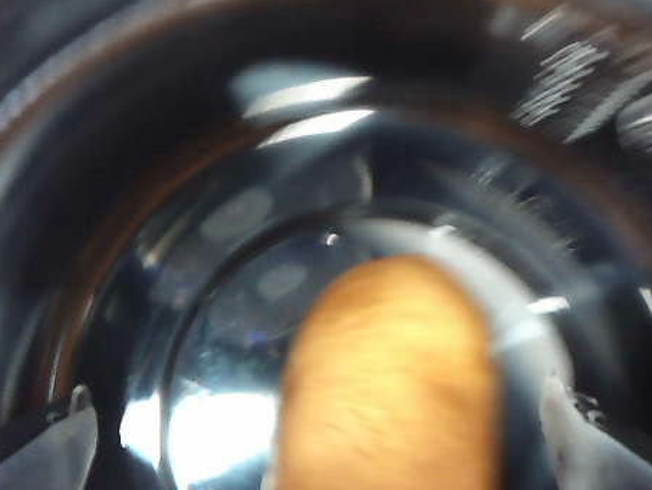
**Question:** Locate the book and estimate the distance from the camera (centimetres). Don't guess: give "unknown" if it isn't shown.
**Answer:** unknown

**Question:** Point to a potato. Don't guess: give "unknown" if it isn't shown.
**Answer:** x=385, y=428

